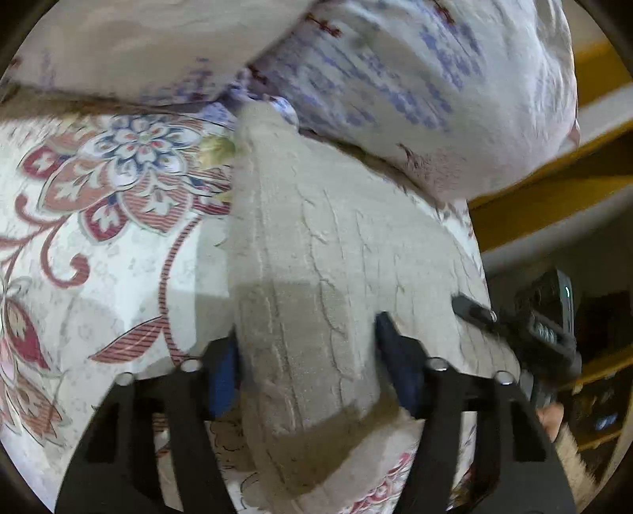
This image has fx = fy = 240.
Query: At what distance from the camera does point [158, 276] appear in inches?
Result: 3.8 in
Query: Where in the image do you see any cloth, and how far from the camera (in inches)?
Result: [317, 277], 4.1 in
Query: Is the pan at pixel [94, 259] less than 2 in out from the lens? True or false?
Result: not found
